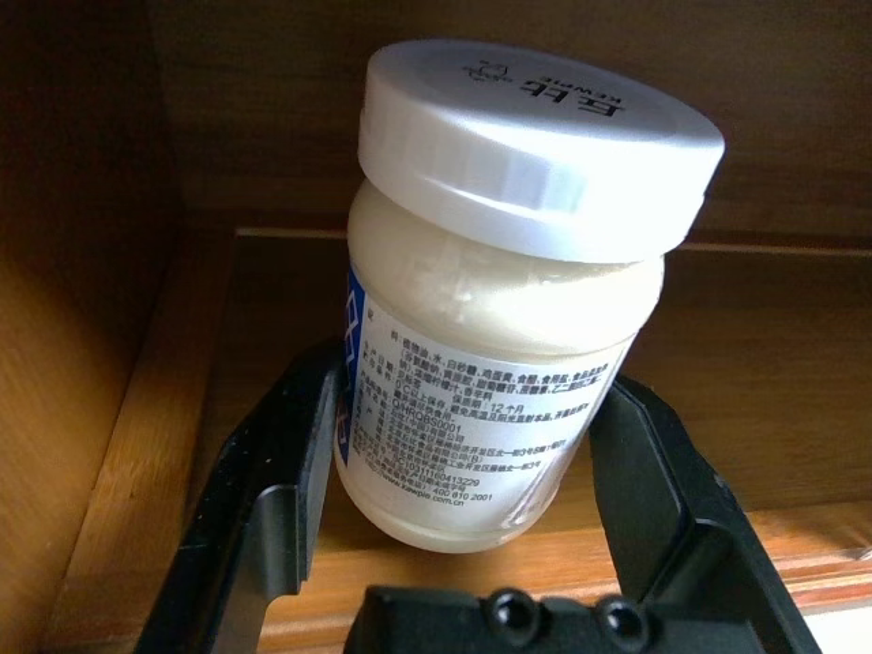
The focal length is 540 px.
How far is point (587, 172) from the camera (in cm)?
6.2
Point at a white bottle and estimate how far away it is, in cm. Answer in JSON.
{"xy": [534, 183], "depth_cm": 6.2}
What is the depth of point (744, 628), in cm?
6.1
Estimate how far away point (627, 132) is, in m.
0.067
